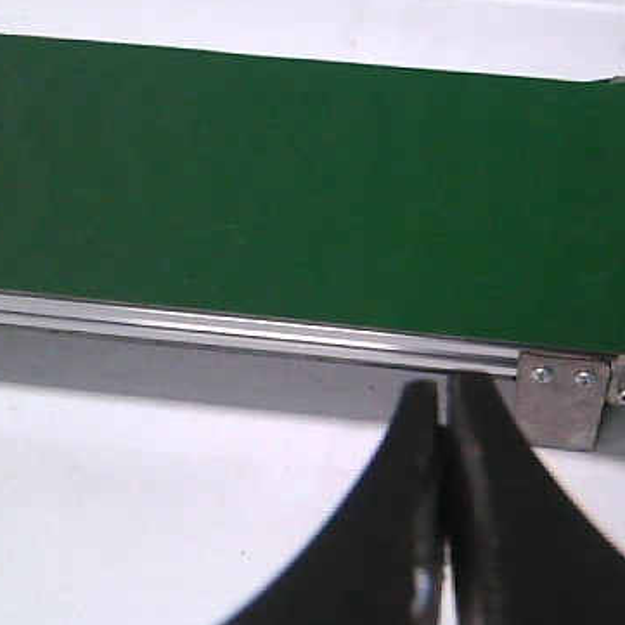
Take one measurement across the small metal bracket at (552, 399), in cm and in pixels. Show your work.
Actual size ≈ 3.3 cm
Edges: (515, 395), (603, 405)
Apparent size = sqrt((603 - 515)^2 + (405 - 395)^2) = 89 px
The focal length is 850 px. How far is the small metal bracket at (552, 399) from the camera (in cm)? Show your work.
Distance = focal length * actual size / apparent size = 850 * 3.3 / 89 = 31.5 cm
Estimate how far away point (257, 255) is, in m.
0.33
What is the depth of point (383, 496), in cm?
8.2
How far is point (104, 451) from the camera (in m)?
0.35
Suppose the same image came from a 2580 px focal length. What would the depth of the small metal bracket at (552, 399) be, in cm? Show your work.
Distance = focal length * actual size / apparent size = 2580 * 3.3 / 89 = 95.7 cm
